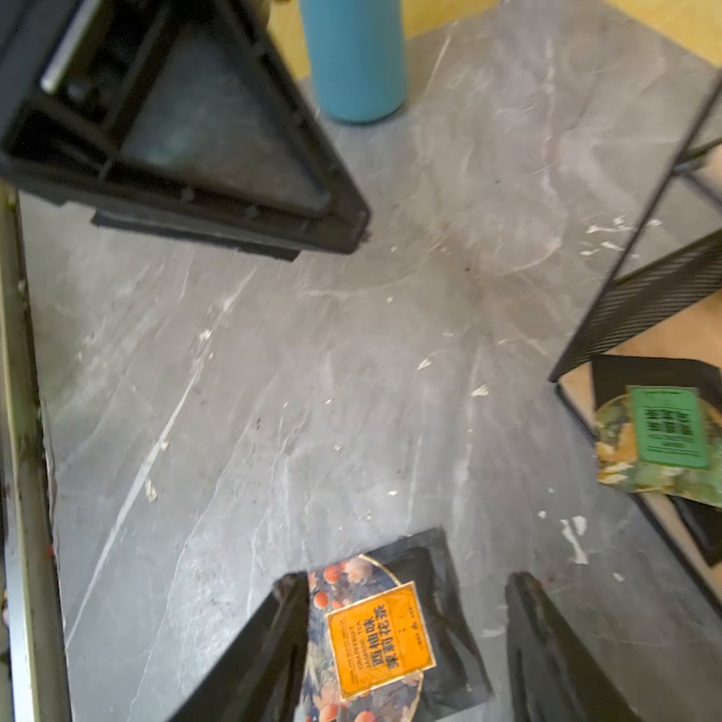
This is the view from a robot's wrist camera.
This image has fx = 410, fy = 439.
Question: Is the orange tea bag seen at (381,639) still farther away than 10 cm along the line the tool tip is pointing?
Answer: No.

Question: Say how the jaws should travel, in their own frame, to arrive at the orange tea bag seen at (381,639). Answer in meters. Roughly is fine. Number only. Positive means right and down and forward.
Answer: [-0.01, 0.13, 0.07]

